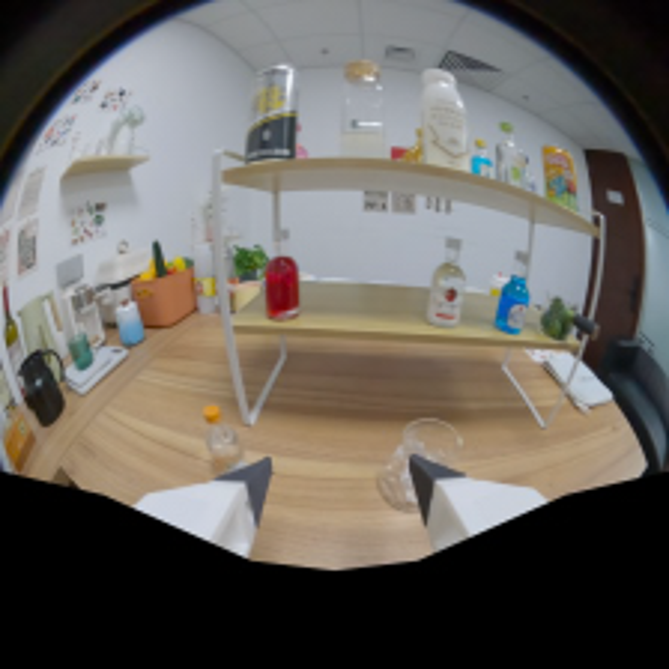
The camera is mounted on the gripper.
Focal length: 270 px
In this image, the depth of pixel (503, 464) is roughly 26.6 cm.
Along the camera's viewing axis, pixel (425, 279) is 204.4 cm out.
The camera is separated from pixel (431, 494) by 9.1 cm.
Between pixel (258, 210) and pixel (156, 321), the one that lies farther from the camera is pixel (258, 210).
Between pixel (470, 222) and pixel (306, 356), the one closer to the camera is pixel (306, 356).
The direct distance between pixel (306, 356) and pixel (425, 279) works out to 179.2 cm.
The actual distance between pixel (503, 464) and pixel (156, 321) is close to 86.1 cm.
